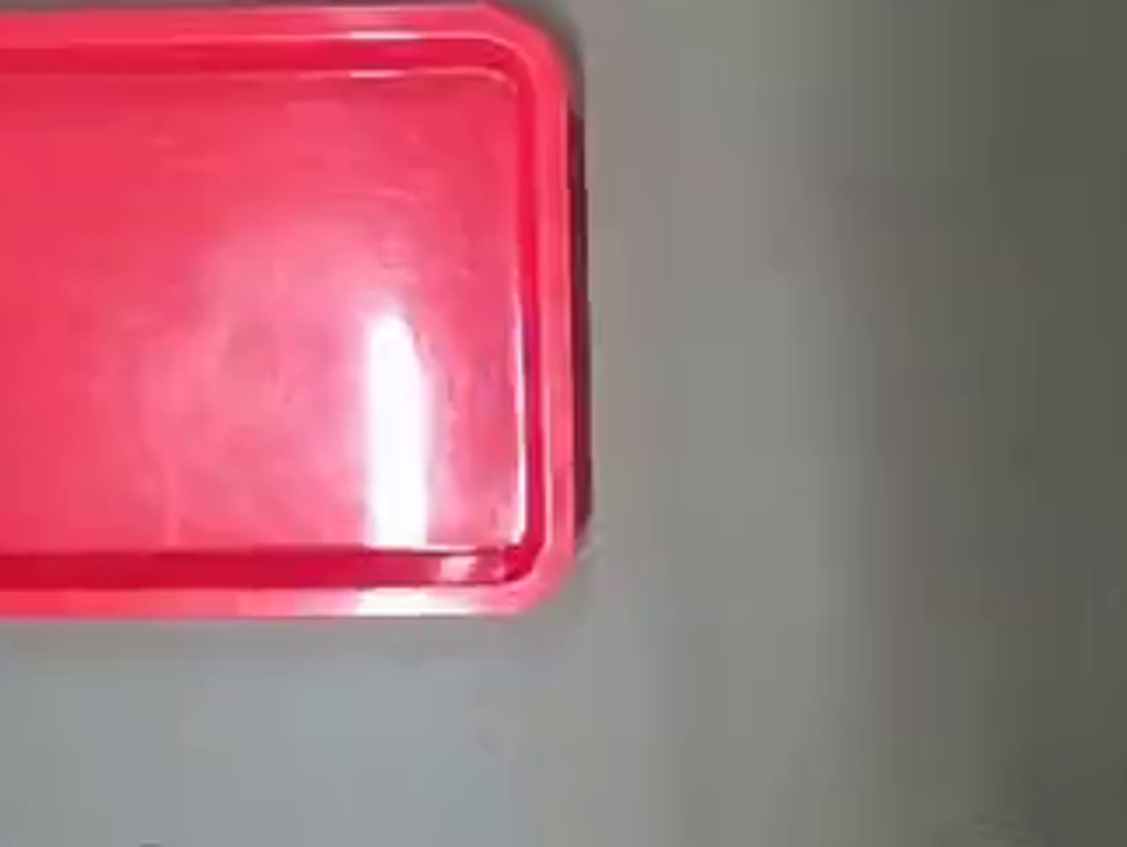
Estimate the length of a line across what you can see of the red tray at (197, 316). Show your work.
True size ≈ 26.3 cm
Opposite edges: (180, 13), (191, 615)
Apparent size = √((191 - 180)² + (615 - 13)²) = 602 px
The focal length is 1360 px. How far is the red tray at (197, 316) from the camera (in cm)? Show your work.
Distance from the camera = focal length · true size / apparent size = 1360 · 26.3 / 602 = 59.4 cm
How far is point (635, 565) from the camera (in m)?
0.636
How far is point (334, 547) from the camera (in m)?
0.634
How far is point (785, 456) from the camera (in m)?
0.628
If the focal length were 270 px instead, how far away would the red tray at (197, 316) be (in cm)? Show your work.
Distance from the camera = focal length · true size / apparent size = 270 · 26.3 / 602 = 11.8 cm
